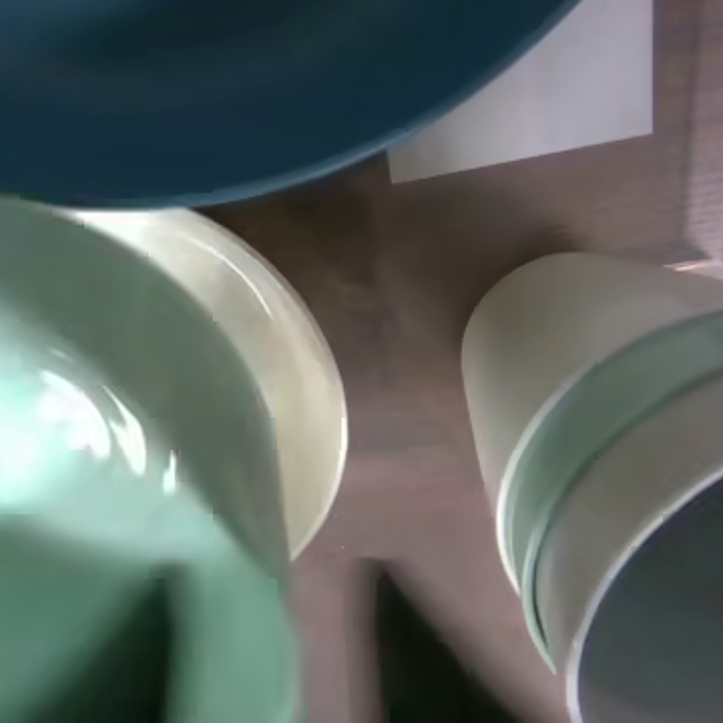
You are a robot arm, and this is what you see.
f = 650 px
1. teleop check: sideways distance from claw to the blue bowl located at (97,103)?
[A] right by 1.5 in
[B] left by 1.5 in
[B] left by 1.5 in
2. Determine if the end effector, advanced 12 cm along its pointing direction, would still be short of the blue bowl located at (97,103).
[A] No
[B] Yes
[A] No
